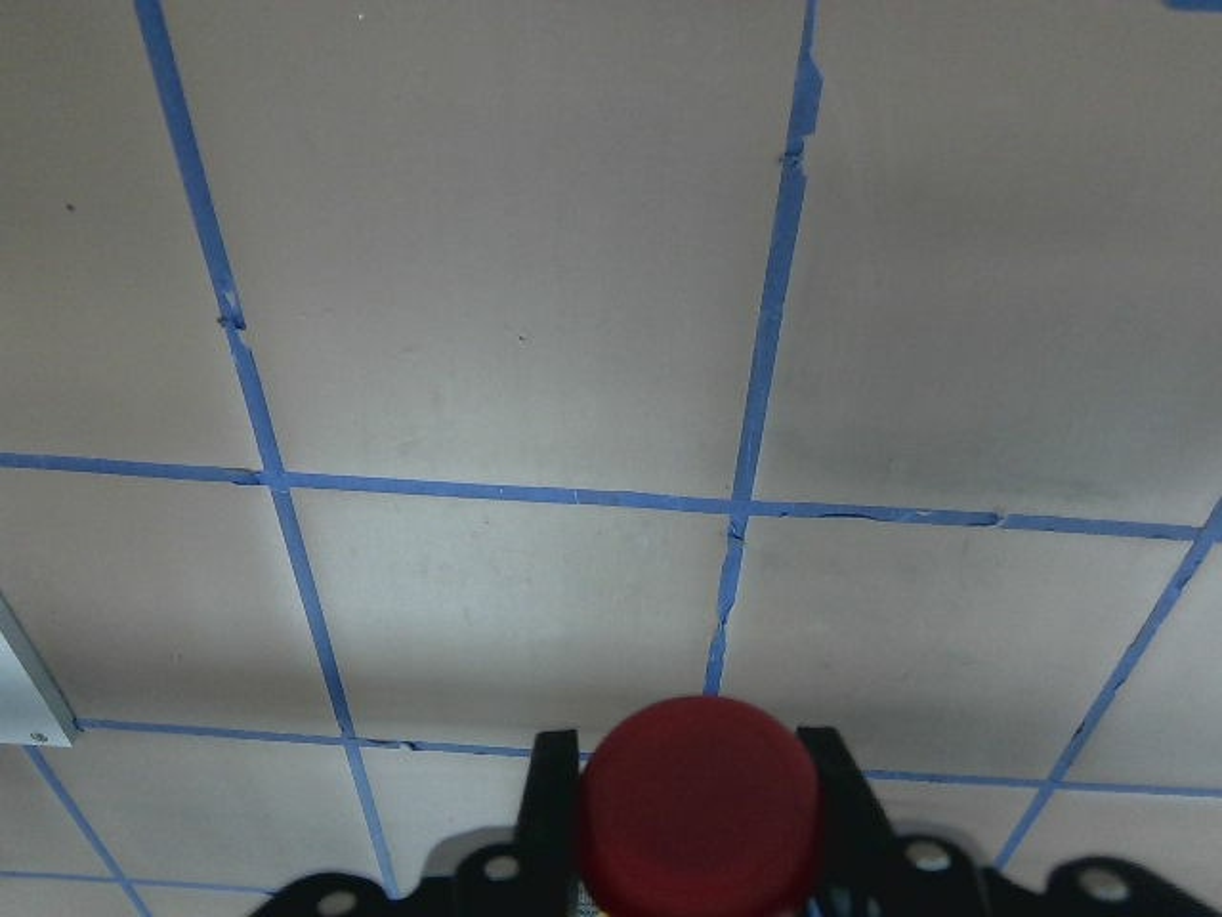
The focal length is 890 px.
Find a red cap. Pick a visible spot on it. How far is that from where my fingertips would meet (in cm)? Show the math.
Where the fingertips would meet: pixel (685, 779), depth ≈ 16.0 cm
Red cap: pixel (697, 788), depth ≈ 12.9 cm
Forward = object depth - fingertip depth = 12.9 - 16.0 = -3.1 cm
Right of the fingertips ≈ -0.1 cm
Down from the fingertips ≈ -1.0 cm
Straight-line distance = √(forward² + right² + down²) = √((-3.1)² + (-0.1)² + (-1.0)²) = 3.3 cm
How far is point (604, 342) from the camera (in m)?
0.40
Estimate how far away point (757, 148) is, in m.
0.34
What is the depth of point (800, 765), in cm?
13.1
